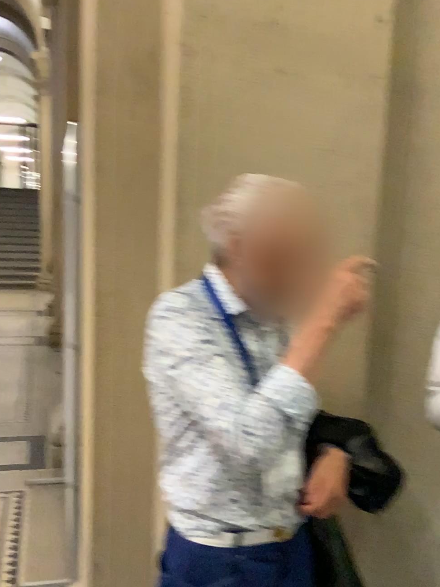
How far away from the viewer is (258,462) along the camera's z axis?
1.30 meters

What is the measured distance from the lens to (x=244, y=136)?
1.77 m

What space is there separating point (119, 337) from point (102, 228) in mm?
295

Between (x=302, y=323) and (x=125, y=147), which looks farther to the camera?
(x=125, y=147)

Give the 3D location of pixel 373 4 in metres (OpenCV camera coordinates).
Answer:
(0.38, -0.71, 1.83)

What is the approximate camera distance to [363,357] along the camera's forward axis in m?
1.99

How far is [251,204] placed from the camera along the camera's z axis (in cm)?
135

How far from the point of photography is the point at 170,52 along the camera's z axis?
5.66ft

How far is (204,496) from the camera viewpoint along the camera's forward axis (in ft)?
4.37

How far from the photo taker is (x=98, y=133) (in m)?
1.92

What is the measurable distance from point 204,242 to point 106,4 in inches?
25.8

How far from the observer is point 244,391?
1331 mm

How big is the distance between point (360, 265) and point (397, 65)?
847 millimetres

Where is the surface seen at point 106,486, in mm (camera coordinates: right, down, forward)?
(-322, 545, 2006)

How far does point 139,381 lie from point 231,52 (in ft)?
2.82

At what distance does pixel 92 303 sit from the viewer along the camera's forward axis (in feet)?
6.61

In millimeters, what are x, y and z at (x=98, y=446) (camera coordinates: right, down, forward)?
(-342, 430, 2014)

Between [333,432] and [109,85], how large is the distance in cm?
103

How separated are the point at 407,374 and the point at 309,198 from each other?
0.61 meters
